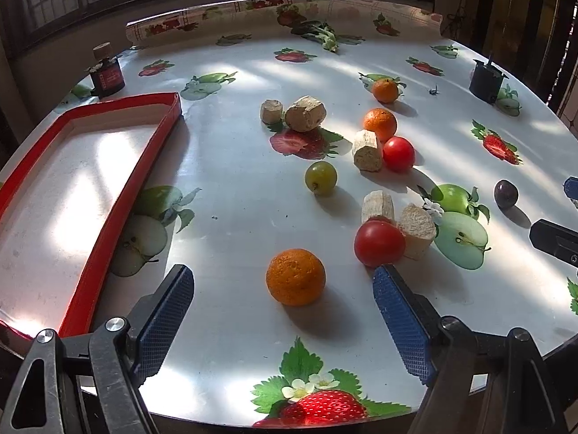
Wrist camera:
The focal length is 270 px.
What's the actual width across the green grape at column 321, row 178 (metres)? 0.026m
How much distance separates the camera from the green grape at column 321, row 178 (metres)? 0.211m
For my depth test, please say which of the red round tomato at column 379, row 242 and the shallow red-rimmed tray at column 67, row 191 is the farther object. the shallow red-rimmed tray
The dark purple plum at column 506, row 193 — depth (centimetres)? 19.8cm
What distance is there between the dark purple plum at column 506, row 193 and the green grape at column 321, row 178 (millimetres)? 186mm
